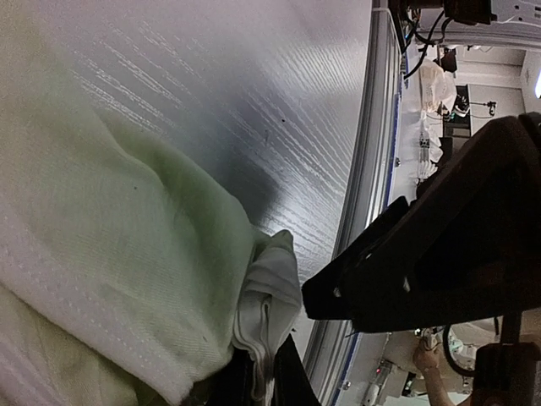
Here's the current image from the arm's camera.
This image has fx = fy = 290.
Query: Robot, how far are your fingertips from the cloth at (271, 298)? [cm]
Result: Approximately 2.4 cm
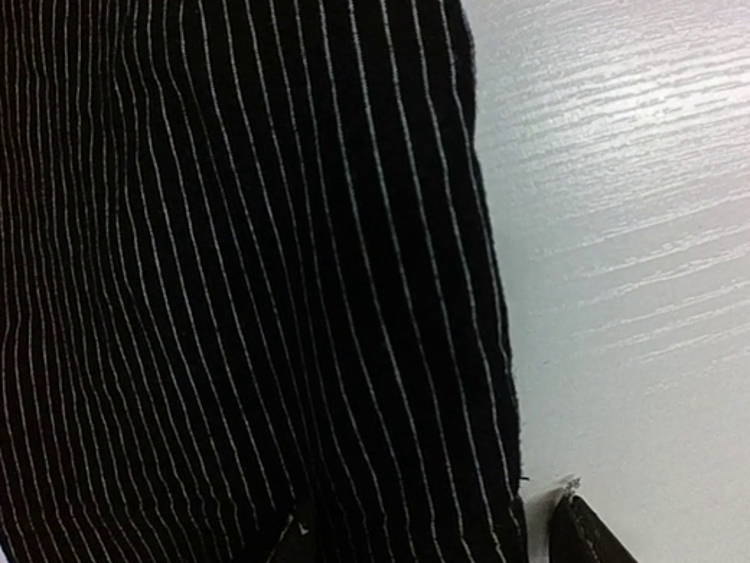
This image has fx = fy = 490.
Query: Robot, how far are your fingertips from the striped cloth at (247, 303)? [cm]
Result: Approximately 6.0 cm
